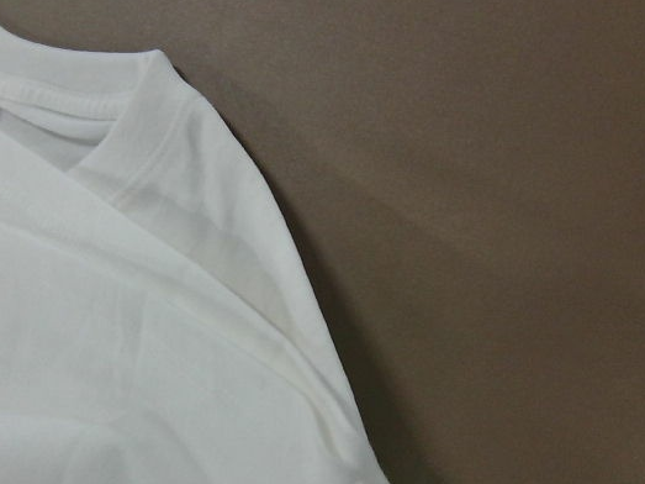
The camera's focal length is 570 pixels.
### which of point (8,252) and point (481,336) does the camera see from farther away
point (8,252)

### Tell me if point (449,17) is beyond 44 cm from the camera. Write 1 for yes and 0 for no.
0

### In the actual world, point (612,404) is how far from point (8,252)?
approximately 23.8 cm

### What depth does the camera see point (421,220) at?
approximately 20.3 cm

